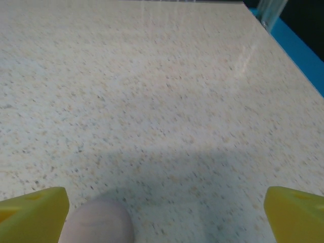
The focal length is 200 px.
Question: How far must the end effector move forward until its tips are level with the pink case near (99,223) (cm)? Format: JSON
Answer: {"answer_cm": 2.4}

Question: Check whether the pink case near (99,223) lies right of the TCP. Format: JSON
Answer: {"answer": false}

